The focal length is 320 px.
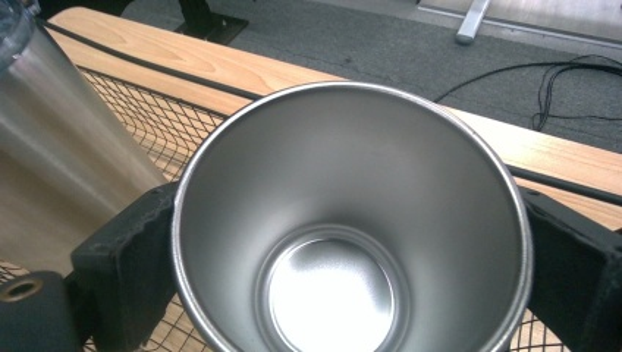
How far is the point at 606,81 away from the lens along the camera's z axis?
3.777ft

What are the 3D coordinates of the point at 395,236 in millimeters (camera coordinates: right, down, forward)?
(30, 21, 111)

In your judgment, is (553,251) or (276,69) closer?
(553,251)

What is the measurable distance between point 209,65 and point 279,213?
303 mm

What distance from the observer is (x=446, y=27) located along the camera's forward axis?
139.2cm

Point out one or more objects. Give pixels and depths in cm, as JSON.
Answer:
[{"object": "short steel cup", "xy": [345, 242], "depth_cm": 12.6}, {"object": "tumbler", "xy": [59, 169], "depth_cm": 13.4}]

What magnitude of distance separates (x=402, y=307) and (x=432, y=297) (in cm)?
1.4

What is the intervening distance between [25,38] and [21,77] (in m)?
0.015

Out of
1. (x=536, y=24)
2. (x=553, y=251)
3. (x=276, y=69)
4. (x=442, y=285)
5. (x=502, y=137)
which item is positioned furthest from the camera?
(x=536, y=24)

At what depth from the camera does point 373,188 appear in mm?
108

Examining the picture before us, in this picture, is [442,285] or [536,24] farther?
[536,24]

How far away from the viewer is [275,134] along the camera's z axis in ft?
0.310

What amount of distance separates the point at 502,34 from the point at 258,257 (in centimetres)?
160.9

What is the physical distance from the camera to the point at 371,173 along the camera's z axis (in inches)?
4.13

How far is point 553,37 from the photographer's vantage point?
4.268 feet

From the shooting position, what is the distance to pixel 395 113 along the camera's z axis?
0.303ft

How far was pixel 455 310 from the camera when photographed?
8.5 centimetres

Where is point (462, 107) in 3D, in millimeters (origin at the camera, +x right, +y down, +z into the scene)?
(549, -245, 1145)
